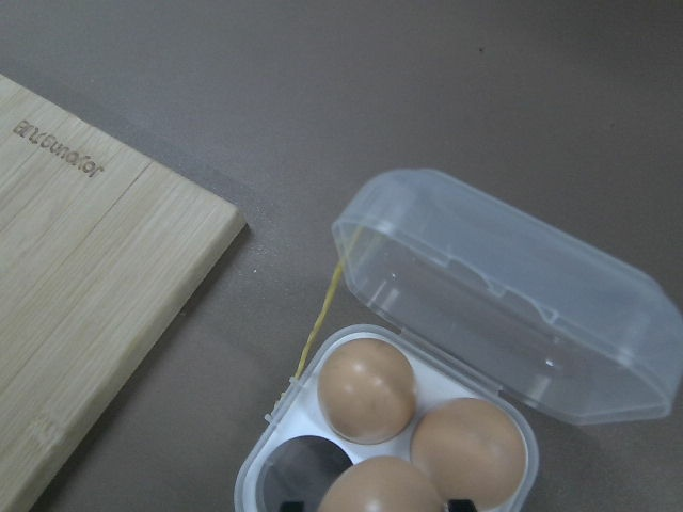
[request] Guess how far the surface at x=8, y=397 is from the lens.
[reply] 9.4 inches
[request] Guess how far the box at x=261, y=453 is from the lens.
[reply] 8.2 inches
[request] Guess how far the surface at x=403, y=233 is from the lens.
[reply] 5.0 inches
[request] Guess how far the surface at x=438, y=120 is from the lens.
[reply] 12.2 inches
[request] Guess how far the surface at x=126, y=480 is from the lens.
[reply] 9.4 inches
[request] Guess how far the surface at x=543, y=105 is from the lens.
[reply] 12.2 inches
